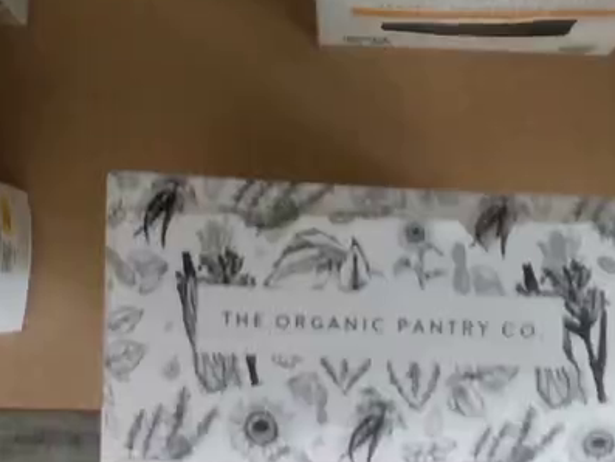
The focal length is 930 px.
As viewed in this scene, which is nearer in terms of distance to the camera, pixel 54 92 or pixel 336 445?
pixel 336 445

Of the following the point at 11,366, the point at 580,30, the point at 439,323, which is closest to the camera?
the point at 439,323

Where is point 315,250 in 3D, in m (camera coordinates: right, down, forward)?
(0.002, 0.004, 0.198)

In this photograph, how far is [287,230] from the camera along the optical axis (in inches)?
7.82

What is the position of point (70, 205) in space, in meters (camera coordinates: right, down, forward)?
(-0.099, -0.011, 0.388)

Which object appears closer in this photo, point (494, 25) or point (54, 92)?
point (494, 25)

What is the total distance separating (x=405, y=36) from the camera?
1.204 ft

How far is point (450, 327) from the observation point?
0.20m

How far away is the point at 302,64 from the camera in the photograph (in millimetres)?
393

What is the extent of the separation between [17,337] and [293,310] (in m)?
0.22

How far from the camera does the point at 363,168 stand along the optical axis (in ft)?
1.28

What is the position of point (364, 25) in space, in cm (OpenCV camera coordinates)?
(2.1, -7.7, 35.1)

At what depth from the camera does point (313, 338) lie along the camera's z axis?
0.20m

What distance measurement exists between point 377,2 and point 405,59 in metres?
0.07

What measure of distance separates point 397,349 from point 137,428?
59 mm

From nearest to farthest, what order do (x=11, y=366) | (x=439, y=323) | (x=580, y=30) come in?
(x=439, y=323), (x=580, y=30), (x=11, y=366)

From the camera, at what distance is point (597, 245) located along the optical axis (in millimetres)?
193

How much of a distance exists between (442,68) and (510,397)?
222mm

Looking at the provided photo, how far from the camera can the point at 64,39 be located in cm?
39.3

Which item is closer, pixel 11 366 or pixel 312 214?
pixel 312 214

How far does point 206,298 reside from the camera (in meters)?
0.20

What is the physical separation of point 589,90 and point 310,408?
245 millimetres
